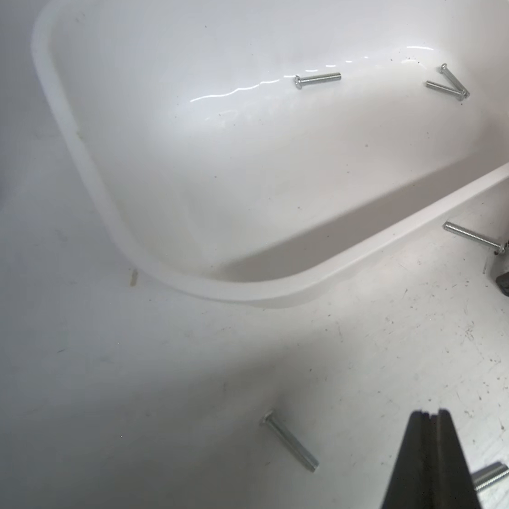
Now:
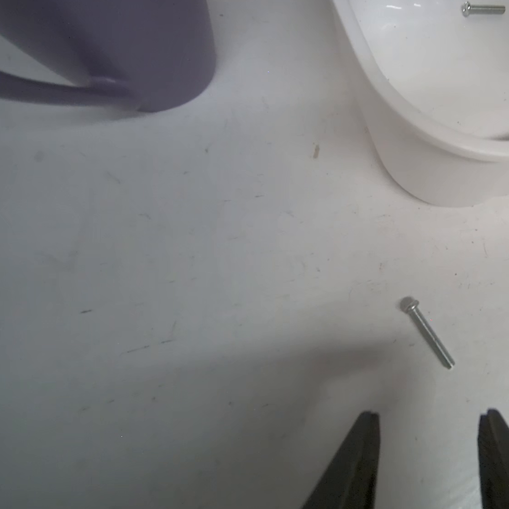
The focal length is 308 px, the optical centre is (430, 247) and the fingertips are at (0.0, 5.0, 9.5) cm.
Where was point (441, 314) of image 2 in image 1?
[299, 417]
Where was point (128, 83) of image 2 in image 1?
out of view
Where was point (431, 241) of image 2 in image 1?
[280, 342]
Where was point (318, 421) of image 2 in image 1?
out of view
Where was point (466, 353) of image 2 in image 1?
[330, 449]
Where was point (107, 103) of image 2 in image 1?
out of view
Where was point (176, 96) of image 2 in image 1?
out of view
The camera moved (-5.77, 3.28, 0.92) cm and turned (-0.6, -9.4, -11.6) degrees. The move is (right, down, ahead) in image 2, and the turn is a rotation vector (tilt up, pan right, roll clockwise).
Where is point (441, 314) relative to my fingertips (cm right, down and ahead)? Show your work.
Same point in image 1: (299, 417)
Lens distortion: small
Without the rotation = (299, 417) rotated by (0.6, 9.4, 11.6) degrees = (327, 380)
Shift in x = 327 - 441 = -114 px
Pixels from centre = 327 - 430 = -103 px
Depth = (focal length * move right - pixels from centre * move ahead) / shift = (308 * (-5.77) - (-103) * 0.92) / (-114) = (-1777.16 - (-94.76)) / (-114) = -1682.4 / (-114) = 14.8 cm
Right of the camera ≈ 0.5 cm
Down from the camera ≈ 3.0 cm
Offset = (right, down, depth) - fingertips = (0.5, 3.0, 14.8) - (0.0, 5.0, 9.5) = (0.5, -2.0, 5.3) cm
Between the fingers? no
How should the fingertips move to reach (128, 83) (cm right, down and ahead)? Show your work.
Same point in image 1: out of view, so can't triangulate
Depth by eye ≈ 13.0 cm
Right of the camera ≈ -12.8 cm
Down from the camera ≈ -6.5 cm
Offset = (right, down, depth) - fingertips = (-12.8, -6.5, 13.0) - (0.0, 5.0, 9.5) = (-12.8, -11.5, 3.5) cm
Between the fingers? no
